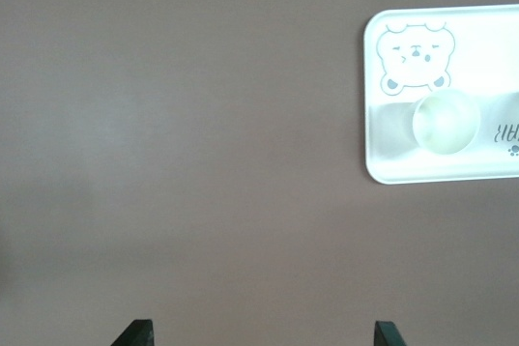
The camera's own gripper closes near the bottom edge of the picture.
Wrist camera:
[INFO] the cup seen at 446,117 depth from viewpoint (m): 0.501
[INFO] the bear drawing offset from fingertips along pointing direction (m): 0.343
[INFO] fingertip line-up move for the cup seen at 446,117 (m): 0.223 to the right and 0.142 up
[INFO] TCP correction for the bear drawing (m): 0.175 to the right and 0.224 up
